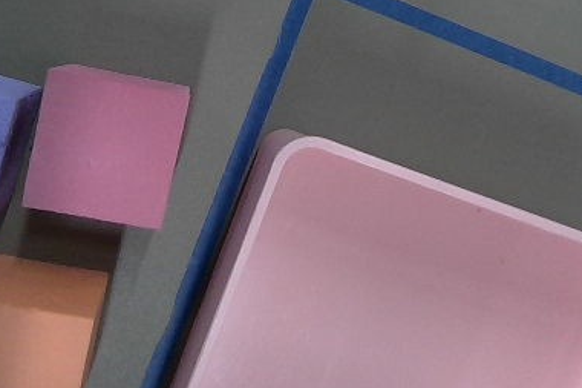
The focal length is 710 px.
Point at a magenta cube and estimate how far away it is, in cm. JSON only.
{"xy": [107, 135], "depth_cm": 29.6}
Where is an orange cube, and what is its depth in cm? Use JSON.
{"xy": [26, 315], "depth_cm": 30.1}
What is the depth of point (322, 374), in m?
0.374
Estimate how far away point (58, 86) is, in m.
0.293
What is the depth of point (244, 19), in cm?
35.4
